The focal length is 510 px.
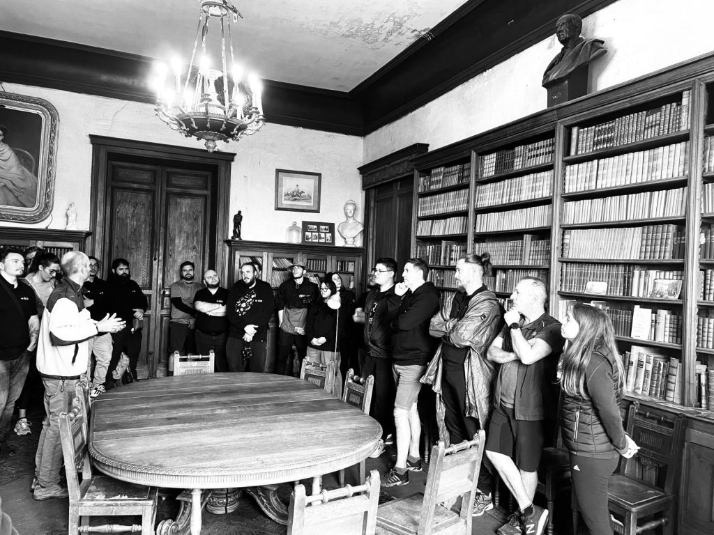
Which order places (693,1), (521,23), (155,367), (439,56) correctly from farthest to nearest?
(155,367), (439,56), (521,23), (693,1)

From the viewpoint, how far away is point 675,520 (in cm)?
268

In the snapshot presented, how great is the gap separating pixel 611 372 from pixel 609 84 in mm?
2198

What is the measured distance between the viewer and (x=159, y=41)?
18.1 feet

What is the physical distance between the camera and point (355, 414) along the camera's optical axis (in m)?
2.89

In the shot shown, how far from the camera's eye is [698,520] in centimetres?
259

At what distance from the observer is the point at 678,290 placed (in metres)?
2.95

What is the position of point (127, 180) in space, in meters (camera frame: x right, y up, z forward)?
(-2.97, 1.13, 6.62)

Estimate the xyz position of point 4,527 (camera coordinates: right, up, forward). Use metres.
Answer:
(-0.88, -0.65, 1.27)

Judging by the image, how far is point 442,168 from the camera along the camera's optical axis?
17.3 ft

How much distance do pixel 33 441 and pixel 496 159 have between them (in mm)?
4657

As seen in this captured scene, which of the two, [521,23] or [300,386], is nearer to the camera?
[300,386]

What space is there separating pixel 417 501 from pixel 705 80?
2677 mm

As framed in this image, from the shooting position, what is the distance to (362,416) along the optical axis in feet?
9.37

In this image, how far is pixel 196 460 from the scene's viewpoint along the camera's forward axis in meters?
2.15

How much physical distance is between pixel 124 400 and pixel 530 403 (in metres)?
2.38

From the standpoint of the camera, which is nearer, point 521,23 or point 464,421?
point 464,421

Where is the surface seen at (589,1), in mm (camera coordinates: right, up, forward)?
(1683, 1930, 3691)

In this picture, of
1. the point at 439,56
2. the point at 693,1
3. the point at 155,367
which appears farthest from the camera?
the point at 155,367

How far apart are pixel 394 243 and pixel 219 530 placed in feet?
13.5

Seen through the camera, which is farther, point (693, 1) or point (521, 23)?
point (521, 23)

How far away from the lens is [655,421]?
2.85 meters

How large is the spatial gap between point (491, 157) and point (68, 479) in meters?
3.87
